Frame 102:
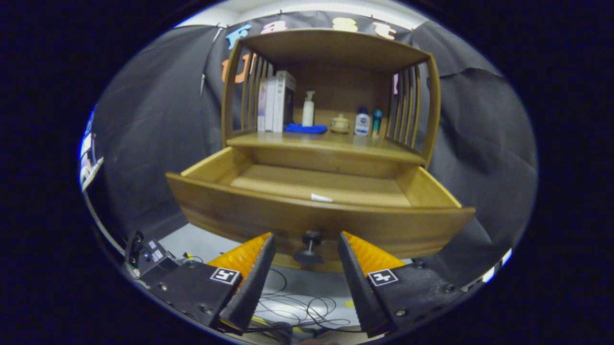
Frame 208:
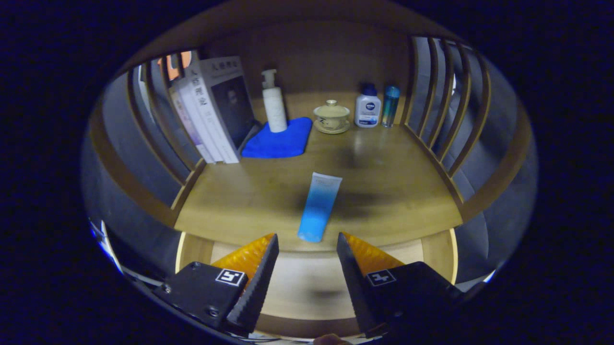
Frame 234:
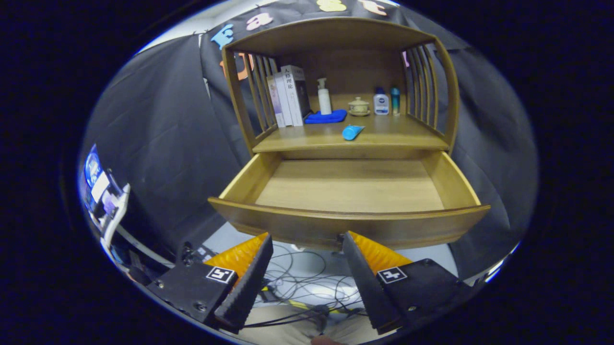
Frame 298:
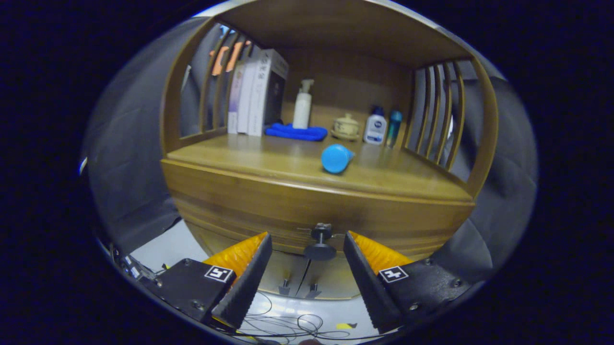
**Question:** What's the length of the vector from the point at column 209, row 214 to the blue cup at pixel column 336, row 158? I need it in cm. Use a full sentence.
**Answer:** The point at column 209, row 214 and the blue cup at pixel column 336, row 158 are 19.8 cm apart.

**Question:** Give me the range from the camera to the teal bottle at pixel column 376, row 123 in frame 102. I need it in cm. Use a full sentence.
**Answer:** Seen from the camera, the teal bottle at pixel column 376, row 123 in frame 102 lies at a depth of 58.5 cm.

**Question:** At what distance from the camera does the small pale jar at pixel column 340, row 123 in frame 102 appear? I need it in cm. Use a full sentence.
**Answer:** The camera depth at the small pale jar at pixel column 340, row 123 in frame 102 is 55.7 cm.

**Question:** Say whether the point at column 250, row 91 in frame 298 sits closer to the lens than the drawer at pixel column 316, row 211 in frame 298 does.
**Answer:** no

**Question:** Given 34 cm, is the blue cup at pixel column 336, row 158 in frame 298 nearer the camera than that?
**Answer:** yes

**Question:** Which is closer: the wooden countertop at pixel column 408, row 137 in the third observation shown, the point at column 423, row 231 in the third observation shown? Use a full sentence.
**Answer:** Between the wooden countertop at pixel column 408, row 137 in the third observation shown and the point at column 423, row 231 in the third observation shown, the one more in the foreground is the point at column 423, row 231 in the third observation shown.

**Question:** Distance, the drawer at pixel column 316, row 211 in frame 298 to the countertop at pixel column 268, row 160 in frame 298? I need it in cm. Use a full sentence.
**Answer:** The actual distance between the drawer at pixel column 316, row 211 in frame 298 and the countertop at pixel column 268, row 160 in frame 298 is close to 9.2 cm.

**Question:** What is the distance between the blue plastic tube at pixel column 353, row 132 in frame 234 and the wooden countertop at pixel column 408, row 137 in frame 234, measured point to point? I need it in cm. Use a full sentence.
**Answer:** The actual distance between the blue plastic tube at pixel column 353, row 132 in frame 234 and the wooden countertop at pixel column 408, row 137 in frame 234 is close to 15.6 cm.

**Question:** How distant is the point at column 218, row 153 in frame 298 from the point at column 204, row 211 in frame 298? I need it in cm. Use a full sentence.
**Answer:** The point at column 204, row 211 in frame 298 and the point at column 218, row 153 in frame 298 sit about 10.3 cm from each other.

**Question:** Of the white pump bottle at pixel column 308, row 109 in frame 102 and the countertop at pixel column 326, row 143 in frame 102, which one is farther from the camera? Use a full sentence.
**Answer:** For the countertop at pixel column 326, row 143 in frame 102 versus the white pump bottle at pixel column 308, row 109 in frame 102, the deeper object is the white pump bottle.

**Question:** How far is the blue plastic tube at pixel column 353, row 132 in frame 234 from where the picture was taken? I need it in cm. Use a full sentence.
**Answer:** The distance between the lens and the blue plastic tube at pixel column 353, row 132 in frame 234 is 33.2 cm.

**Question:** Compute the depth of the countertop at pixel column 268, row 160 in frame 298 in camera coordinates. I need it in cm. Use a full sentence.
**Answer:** The countertop at pixel column 268, row 160 in frame 298 appears at a camera distance of 19.0 cm.

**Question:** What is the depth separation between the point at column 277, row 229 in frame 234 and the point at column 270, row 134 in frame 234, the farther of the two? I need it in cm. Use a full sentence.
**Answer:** The depth of the point at column 270, row 134 in frame 234 exceeds that of the point at column 277, row 229 in frame 234 by 25.0 cm.

